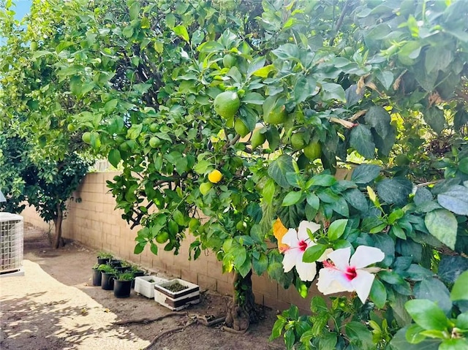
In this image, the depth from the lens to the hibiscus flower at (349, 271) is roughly 89.3 cm.
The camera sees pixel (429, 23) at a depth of 88.6 cm.
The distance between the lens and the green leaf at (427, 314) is 80.1 cm.
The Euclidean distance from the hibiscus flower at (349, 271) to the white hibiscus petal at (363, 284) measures 3.1 cm.
